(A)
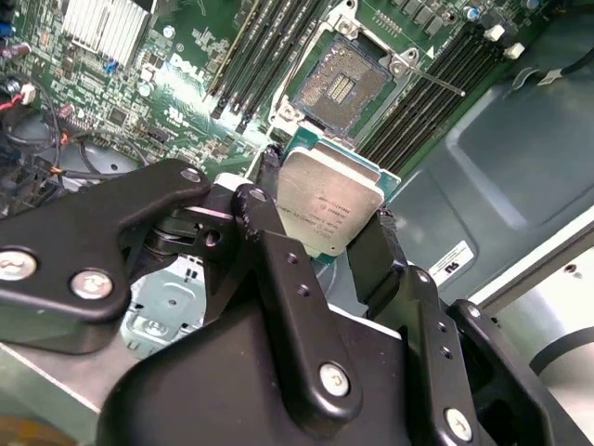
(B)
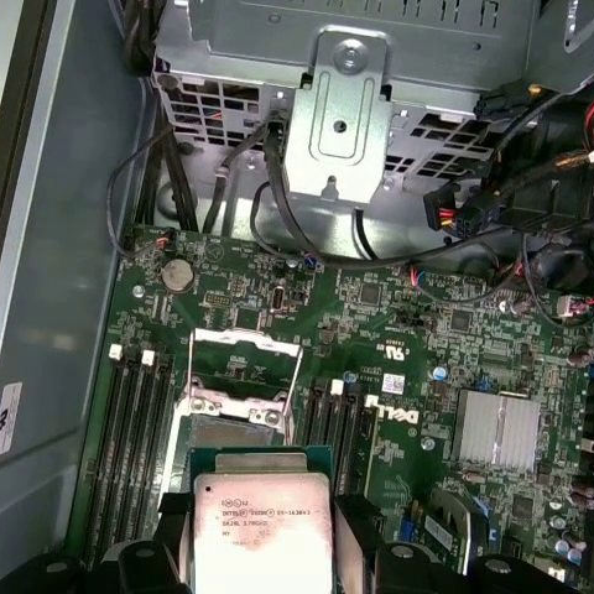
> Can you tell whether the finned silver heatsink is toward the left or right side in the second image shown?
right
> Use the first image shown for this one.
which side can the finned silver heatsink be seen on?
left
